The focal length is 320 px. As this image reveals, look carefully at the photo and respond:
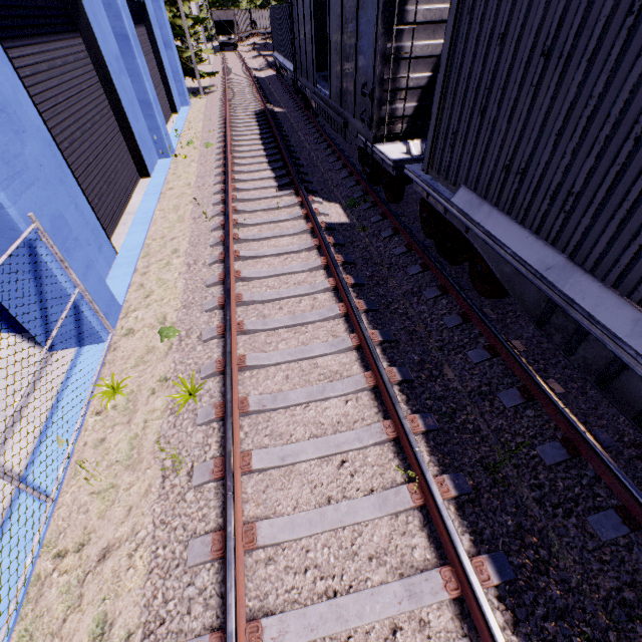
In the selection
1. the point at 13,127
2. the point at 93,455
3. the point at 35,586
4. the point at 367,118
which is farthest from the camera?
the point at 367,118

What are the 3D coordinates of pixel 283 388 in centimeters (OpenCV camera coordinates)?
(-54, 98, 462)

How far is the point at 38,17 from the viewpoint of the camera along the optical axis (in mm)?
6676

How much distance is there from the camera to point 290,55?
719 inches

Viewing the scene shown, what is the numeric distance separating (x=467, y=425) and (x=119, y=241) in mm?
8587

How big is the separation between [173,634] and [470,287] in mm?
6245

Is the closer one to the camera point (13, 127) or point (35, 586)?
point (35, 586)

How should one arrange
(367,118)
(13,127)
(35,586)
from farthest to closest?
1. (367,118)
2. (13,127)
3. (35,586)

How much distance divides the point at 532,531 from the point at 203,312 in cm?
558

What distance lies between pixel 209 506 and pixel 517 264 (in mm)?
4720

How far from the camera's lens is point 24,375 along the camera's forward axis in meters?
5.01

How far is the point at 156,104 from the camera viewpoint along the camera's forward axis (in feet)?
38.4

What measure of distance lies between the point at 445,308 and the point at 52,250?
20.0 feet

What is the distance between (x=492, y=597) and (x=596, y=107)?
15.4 ft

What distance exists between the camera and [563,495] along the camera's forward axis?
354 centimetres

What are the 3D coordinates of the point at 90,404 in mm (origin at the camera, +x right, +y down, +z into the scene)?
(-3351, 1219, 4672)

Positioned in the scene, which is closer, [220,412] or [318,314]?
[220,412]

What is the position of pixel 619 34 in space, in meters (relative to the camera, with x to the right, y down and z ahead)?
(2.60, -2.50, 2.80)

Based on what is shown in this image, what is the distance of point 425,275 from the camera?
21.1 feet

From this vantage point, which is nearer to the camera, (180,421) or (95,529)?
(95,529)

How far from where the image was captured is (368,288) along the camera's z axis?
624 centimetres

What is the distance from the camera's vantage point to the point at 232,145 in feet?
42.4

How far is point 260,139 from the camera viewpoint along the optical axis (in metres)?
13.7
